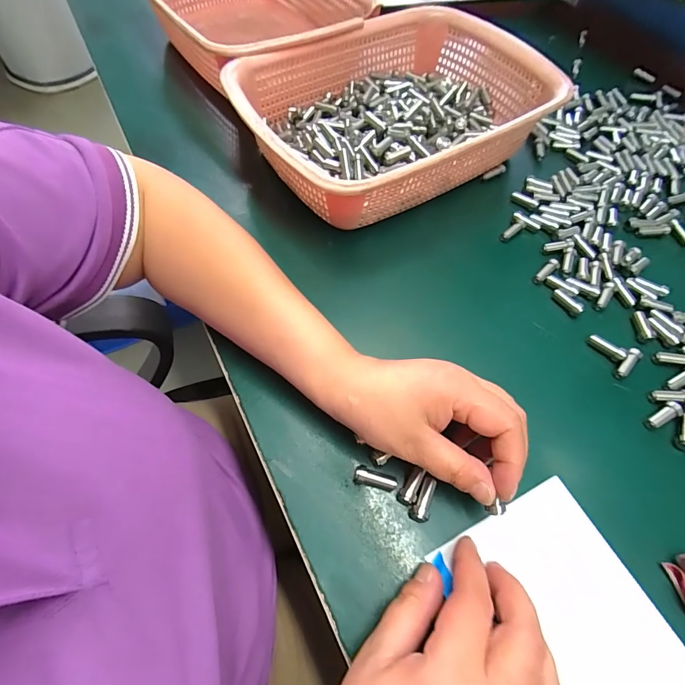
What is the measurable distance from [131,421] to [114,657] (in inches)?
4.07

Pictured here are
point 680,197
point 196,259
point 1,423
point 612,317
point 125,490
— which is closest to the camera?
point 1,423

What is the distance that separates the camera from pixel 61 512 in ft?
0.559

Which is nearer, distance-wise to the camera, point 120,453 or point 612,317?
point 120,453

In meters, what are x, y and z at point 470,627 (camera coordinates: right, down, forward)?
(0.060, 0.132, 0.184)

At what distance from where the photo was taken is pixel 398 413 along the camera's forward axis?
22.5 cm

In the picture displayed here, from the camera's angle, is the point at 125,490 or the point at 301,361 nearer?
the point at 125,490

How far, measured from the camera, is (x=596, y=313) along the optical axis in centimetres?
32.9

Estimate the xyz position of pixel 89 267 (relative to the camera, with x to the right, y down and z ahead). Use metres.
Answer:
(-0.148, -0.044, 0.230)

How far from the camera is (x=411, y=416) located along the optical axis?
0.733ft

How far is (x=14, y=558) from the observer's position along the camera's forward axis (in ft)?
0.501

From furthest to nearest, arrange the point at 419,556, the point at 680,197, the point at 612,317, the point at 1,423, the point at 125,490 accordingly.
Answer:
the point at 680,197
the point at 612,317
the point at 419,556
the point at 125,490
the point at 1,423

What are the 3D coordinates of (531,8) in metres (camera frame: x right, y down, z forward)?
(0.277, -0.489, 0.572)

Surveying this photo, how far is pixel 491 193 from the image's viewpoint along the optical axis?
0.396 meters

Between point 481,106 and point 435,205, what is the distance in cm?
13.5

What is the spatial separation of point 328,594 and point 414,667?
0.065 meters

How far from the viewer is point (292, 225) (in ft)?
1.275

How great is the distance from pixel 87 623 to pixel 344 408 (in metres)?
0.151

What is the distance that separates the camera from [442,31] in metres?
0.447

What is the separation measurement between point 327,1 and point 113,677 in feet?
2.377

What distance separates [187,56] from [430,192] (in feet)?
1.226

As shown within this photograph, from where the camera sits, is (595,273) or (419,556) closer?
(419,556)

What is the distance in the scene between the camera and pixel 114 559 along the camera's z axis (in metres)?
0.179
